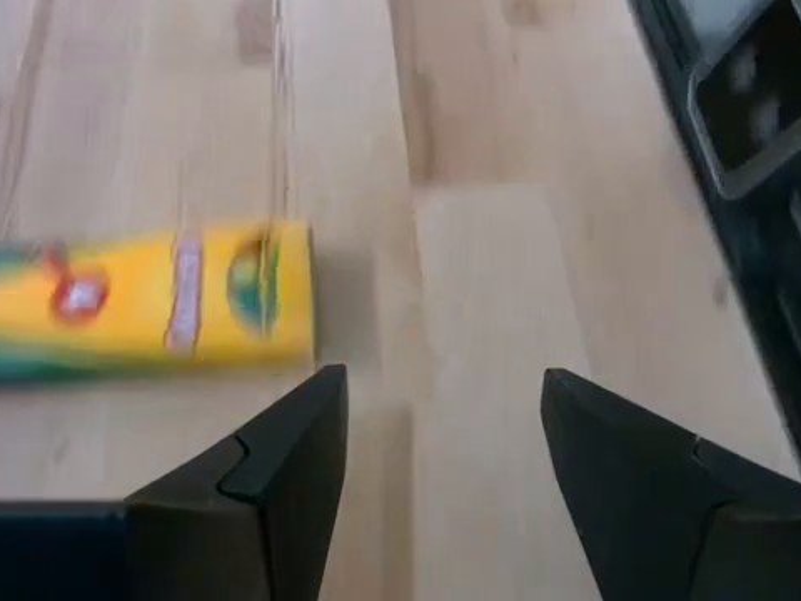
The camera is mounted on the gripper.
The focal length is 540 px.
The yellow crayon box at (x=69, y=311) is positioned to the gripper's left.
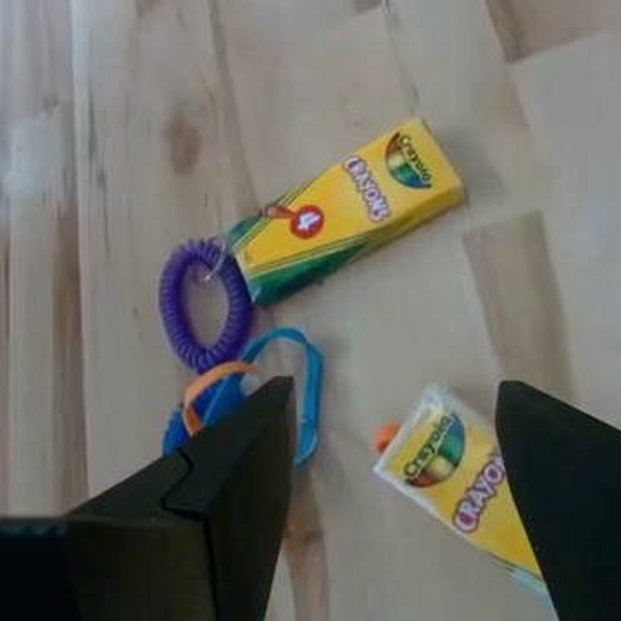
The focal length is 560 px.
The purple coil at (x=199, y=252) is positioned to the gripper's left.
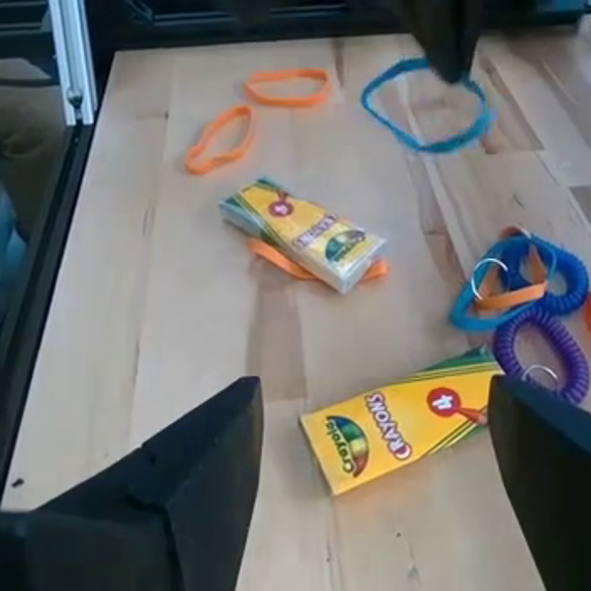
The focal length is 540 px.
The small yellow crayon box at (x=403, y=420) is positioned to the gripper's right.
